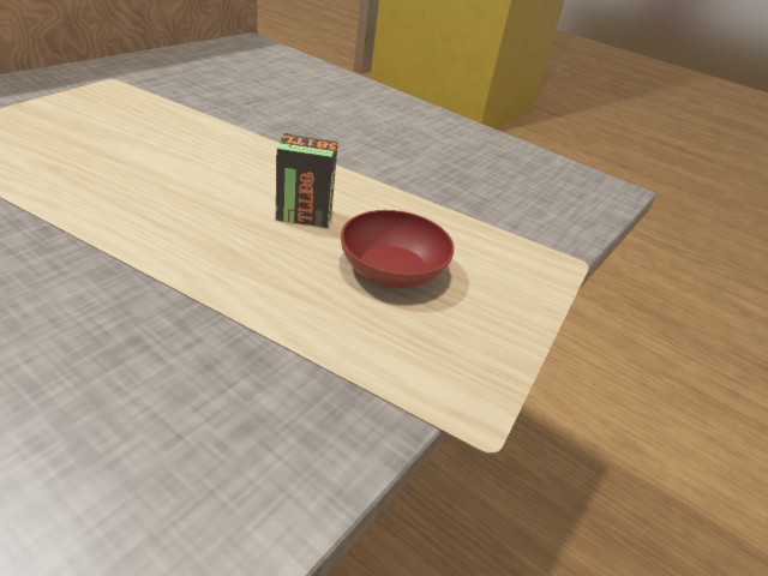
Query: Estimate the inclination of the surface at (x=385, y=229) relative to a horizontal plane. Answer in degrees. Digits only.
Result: 52
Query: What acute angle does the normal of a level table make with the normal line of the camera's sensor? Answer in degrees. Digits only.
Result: 52
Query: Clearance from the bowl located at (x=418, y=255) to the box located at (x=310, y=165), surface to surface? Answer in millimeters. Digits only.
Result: 34
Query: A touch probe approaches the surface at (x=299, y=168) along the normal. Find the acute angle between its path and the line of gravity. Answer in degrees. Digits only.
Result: 90
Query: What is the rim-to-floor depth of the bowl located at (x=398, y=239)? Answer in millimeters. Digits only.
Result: 29
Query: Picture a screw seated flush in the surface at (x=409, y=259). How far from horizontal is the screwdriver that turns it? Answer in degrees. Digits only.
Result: 90
